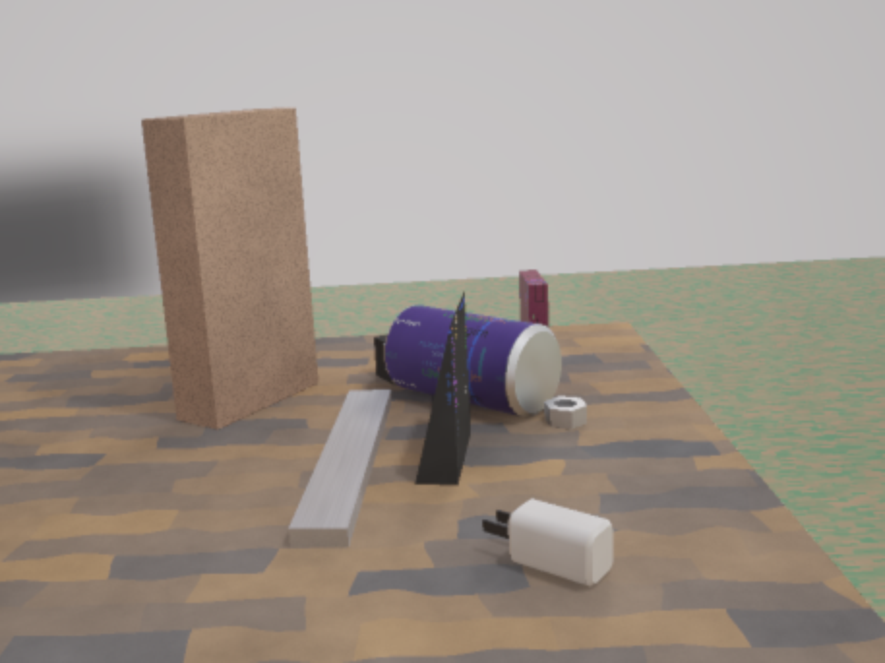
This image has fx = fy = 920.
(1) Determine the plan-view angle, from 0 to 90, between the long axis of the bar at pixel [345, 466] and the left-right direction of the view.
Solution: 87°
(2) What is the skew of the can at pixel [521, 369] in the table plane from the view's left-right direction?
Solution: 40°
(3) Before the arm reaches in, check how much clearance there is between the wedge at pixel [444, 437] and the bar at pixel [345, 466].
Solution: 3 cm
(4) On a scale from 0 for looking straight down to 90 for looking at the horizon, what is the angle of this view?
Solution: 74°
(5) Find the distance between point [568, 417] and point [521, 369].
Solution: 5 cm
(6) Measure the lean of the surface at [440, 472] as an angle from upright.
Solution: 0°
